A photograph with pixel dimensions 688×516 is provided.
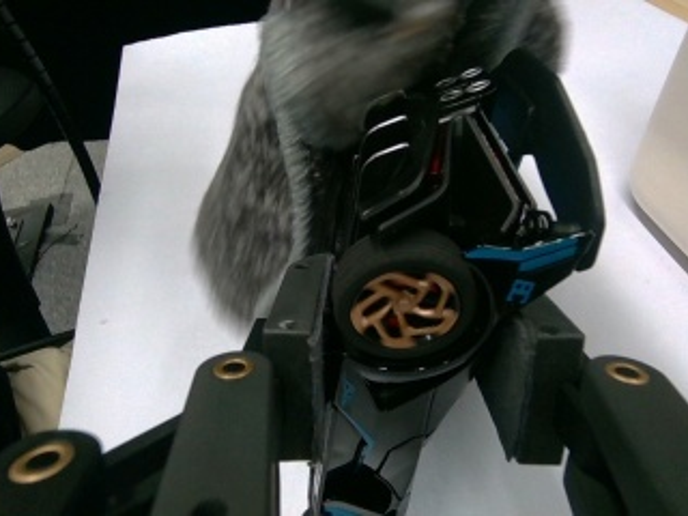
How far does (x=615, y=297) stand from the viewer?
0.223 metres

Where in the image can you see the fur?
(330, 119)

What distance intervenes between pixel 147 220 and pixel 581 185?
259mm

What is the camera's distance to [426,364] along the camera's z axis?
8.1cm

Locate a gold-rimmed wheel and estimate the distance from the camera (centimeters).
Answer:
[405, 308], 7.7 centimeters

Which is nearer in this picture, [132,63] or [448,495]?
[448,495]

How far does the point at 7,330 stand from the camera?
0.481 m

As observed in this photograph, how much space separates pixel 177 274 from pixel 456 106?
0.678 ft

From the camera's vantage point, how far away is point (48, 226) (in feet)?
4.317

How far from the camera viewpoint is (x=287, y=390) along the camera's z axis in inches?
2.92

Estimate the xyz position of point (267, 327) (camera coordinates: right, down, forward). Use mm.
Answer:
(-12, 11, 73)

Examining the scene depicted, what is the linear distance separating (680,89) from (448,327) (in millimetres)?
211

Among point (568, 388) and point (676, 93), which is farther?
point (676, 93)

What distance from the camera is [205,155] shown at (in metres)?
0.322

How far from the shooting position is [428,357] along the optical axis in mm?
80

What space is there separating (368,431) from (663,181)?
0.223 metres

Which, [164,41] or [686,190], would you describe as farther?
[164,41]

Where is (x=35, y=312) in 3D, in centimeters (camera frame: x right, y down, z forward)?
(-32.4, 5.8, 49.6)

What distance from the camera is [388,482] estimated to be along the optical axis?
0.333 feet
